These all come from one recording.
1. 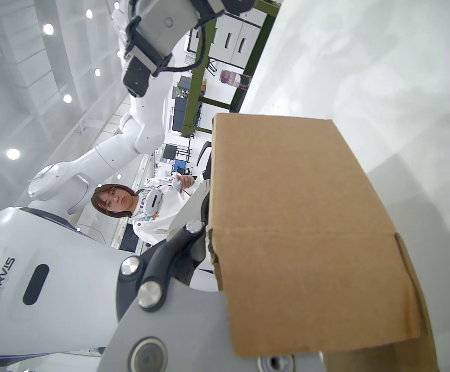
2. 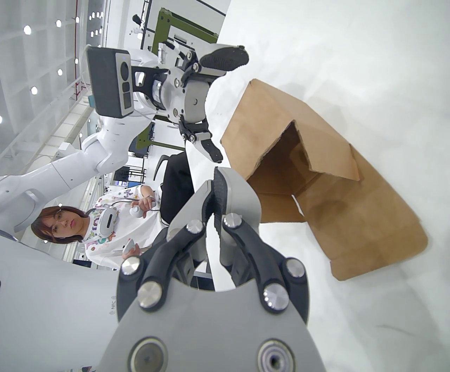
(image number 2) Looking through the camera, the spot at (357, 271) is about 132 millimeters away.
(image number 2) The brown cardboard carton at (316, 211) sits 173 millimeters from the camera.
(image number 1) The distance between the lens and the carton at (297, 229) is 64 millimeters.
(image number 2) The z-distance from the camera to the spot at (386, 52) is 130 millimeters.
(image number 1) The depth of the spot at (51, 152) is 3777 millimeters.
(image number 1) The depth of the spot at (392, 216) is 125 millimeters.
